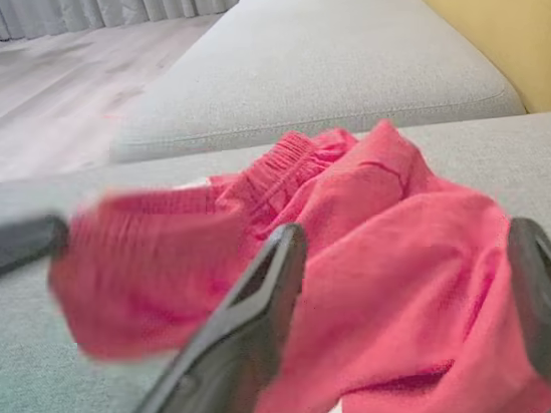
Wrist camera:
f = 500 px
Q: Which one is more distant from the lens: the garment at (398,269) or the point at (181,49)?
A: The point at (181,49).
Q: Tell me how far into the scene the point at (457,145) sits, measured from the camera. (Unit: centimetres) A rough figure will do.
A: About 38cm.
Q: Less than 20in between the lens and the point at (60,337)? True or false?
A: True.
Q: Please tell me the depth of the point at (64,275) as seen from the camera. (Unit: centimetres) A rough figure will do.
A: About 20cm.
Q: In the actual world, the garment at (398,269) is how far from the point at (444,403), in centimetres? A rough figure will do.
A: About 6cm.
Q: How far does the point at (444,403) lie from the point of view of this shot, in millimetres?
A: About 156mm.
